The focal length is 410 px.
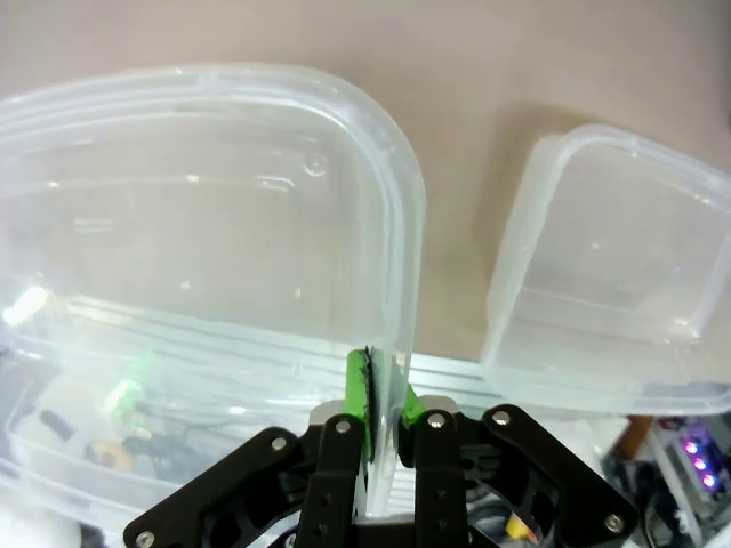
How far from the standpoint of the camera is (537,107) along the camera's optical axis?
298mm

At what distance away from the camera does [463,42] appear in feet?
0.923

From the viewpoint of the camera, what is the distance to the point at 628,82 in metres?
0.278

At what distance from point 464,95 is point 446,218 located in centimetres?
10.4

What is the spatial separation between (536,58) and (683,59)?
0.155 m

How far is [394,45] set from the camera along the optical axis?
287 mm

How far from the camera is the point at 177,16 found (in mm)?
281

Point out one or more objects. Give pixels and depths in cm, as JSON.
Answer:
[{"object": "basket wall", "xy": [206, 228], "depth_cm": 31.1}]

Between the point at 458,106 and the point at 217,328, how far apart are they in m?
0.276

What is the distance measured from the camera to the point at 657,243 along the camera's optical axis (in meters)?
0.337

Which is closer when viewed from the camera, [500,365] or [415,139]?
[415,139]

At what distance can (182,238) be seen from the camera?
0.316 metres

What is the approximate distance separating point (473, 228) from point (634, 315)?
0.678ft

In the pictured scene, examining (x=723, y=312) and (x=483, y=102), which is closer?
(x=483, y=102)

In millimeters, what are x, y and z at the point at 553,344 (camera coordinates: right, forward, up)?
(186, 392, -63)

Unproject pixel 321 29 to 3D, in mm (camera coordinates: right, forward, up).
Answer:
(-39, 285, 201)

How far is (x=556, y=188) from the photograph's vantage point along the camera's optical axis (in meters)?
0.325
